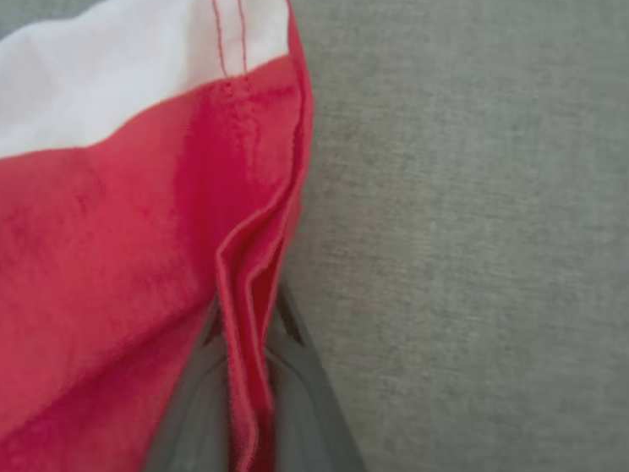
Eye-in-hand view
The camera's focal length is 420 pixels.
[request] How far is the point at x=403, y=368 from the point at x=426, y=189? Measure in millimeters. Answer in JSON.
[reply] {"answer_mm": 44}
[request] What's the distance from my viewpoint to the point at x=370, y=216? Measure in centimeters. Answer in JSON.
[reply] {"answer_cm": 10.5}
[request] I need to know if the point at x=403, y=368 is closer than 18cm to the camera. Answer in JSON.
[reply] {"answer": true}
